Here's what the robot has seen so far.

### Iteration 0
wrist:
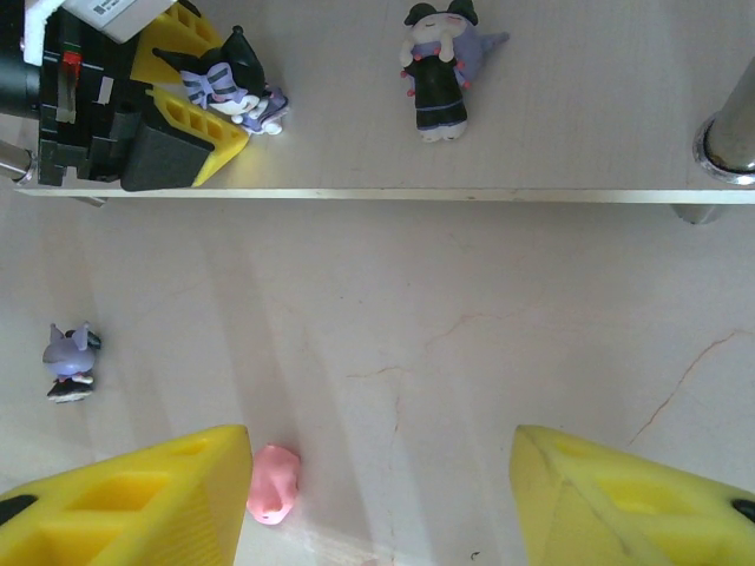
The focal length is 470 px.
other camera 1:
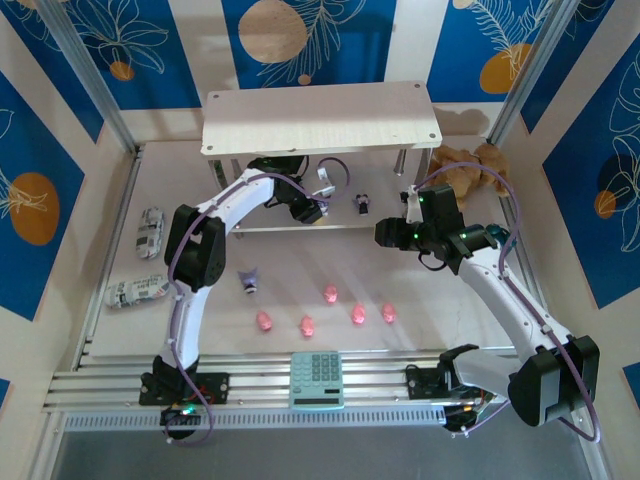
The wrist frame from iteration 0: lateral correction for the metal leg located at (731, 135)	right: 12 cm

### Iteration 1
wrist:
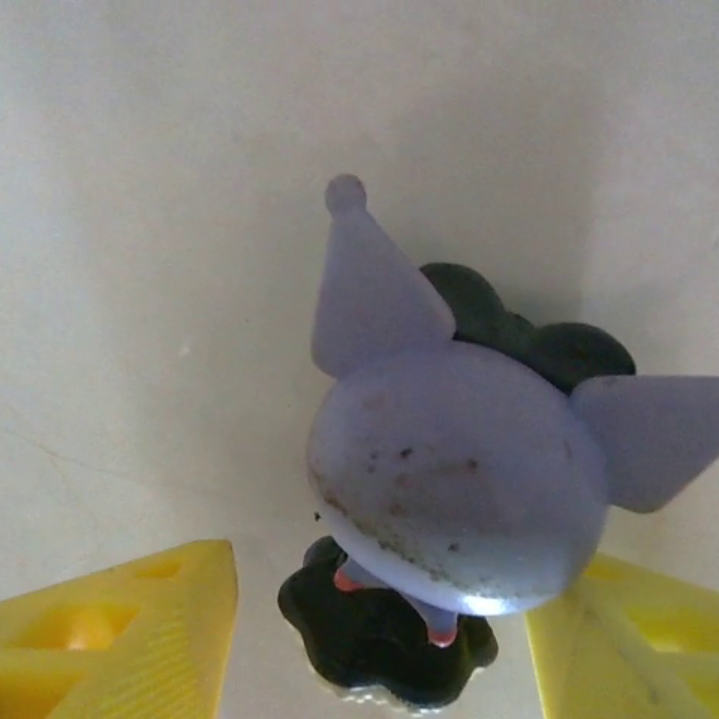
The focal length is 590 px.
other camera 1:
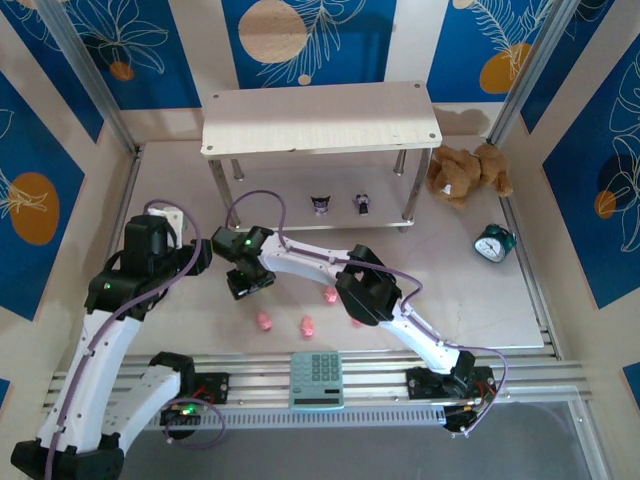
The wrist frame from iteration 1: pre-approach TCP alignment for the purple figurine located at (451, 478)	right: 1 cm; up: 3 cm
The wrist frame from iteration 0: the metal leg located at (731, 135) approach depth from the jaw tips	10 cm
